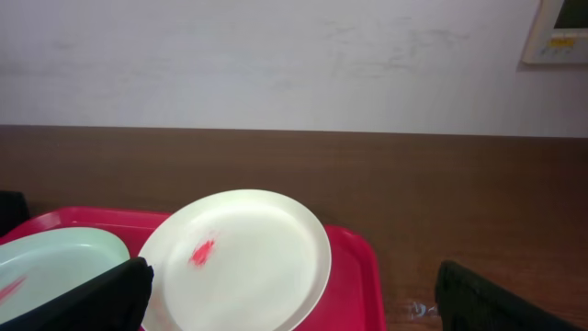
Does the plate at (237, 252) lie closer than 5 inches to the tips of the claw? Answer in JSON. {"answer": false}
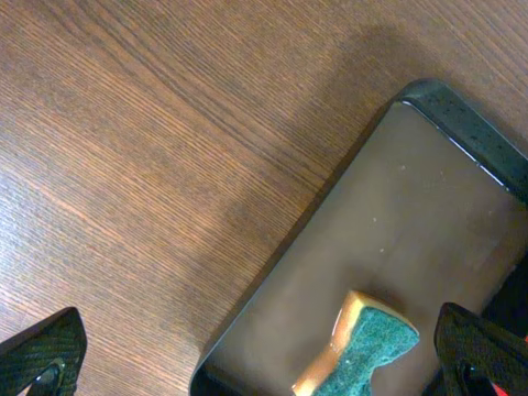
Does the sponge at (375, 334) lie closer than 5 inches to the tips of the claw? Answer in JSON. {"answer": false}
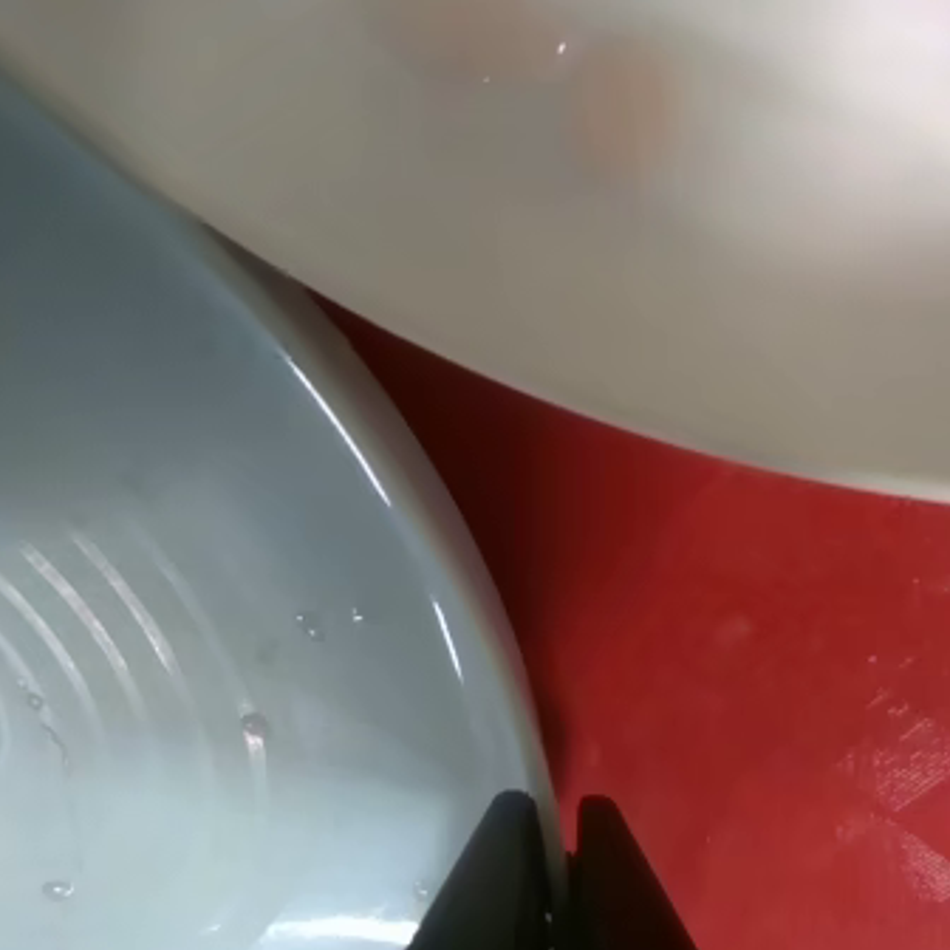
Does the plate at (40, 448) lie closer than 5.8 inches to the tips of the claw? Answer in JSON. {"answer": true}
